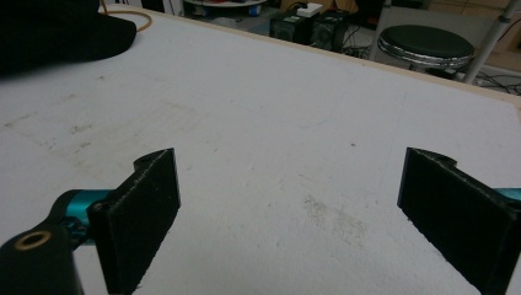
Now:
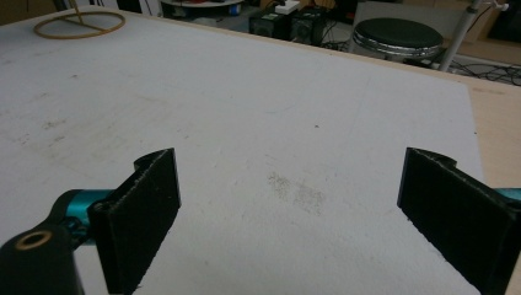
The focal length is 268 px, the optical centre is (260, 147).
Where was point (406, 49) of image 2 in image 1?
[433, 59]
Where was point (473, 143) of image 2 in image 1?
out of view
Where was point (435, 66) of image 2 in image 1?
[460, 76]
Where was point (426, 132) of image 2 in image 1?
[473, 157]
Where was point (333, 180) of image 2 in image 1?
[374, 207]
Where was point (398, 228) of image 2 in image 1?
[451, 269]
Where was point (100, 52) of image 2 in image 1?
[126, 53]
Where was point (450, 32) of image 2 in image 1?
[479, 42]
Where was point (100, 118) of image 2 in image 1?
[126, 124]
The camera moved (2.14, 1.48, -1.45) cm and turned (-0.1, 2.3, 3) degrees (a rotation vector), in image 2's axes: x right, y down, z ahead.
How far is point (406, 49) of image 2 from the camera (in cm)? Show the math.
Same point in image 1: (433, 59)
Lens distortion: small
Corrected for the turn = (433, 59) rotated by (0.1, -2.3, -3) degrees = (414, 52)
Parallax in x = 414 - 406 = 8 px, too small to triangulate
Estimated depth ≈ 91.0 cm
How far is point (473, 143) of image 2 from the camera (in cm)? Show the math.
Same point in image 1: out of view, so can't triangulate
Estimated depth ≈ 26.8 cm
